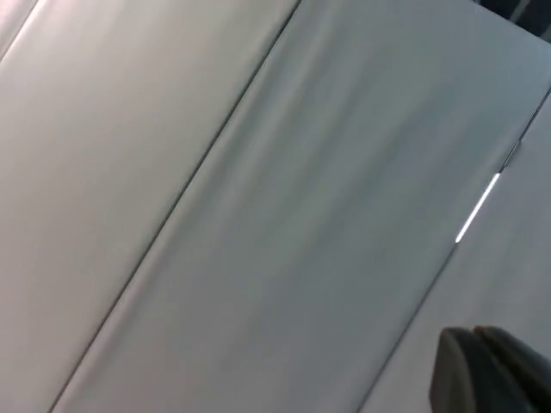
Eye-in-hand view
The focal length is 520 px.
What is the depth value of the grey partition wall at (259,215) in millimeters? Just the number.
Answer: 698
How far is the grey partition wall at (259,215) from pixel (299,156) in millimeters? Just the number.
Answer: 95
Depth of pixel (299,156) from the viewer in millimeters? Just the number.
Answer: 694
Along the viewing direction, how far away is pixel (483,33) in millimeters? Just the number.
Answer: 702
